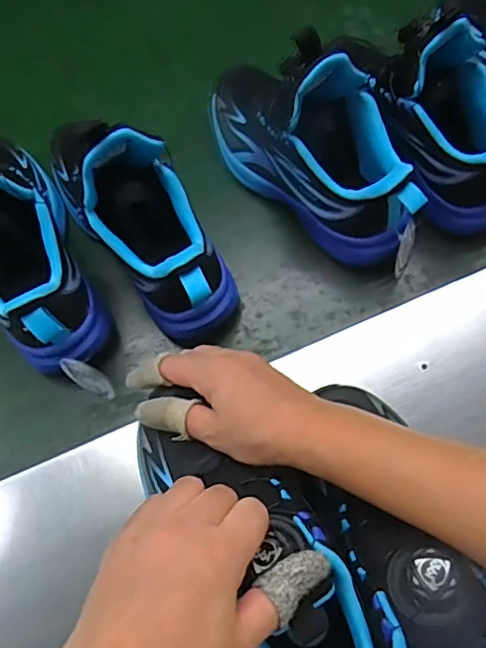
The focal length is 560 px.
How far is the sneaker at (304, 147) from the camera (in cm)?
46.5
